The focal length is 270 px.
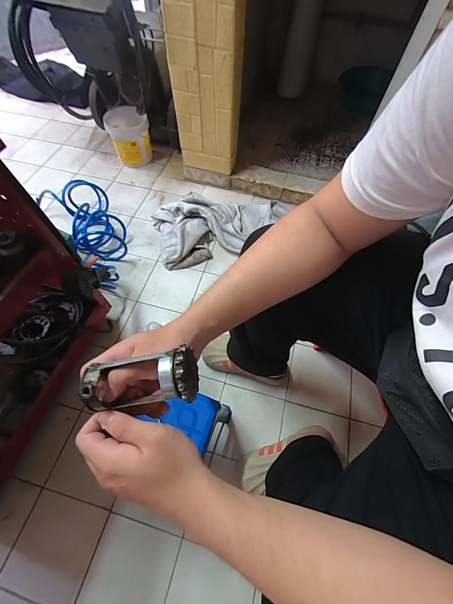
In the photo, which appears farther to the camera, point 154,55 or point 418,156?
point 154,55

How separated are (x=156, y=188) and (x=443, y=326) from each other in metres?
1.365

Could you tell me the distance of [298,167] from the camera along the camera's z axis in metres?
1.369

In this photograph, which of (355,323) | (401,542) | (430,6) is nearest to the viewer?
(401,542)

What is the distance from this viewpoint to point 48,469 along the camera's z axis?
0.763 m

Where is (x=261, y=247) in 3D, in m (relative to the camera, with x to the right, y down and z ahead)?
(0.045, -0.071, 0.349)

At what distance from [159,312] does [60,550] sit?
69.7 cm

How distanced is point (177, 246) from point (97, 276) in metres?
0.404

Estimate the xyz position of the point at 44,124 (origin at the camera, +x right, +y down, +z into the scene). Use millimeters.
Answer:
(-1123, -1095, 1644)

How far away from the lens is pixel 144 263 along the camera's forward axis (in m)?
1.111

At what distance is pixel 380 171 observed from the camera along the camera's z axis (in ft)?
0.798

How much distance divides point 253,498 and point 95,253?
1.080 metres

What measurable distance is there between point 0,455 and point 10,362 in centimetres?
24.3

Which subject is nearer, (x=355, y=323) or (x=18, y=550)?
(x=355, y=323)

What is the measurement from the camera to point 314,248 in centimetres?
34.1

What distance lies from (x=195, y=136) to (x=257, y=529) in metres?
1.324

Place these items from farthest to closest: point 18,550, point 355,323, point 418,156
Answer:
point 18,550 → point 355,323 → point 418,156

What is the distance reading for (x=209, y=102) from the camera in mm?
1043

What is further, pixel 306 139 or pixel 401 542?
pixel 306 139

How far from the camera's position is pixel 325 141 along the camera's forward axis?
5.038 feet

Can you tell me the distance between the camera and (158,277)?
1080mm

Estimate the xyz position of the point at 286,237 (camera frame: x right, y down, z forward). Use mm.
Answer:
(77, -83, 342)

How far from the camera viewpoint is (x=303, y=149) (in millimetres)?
1476
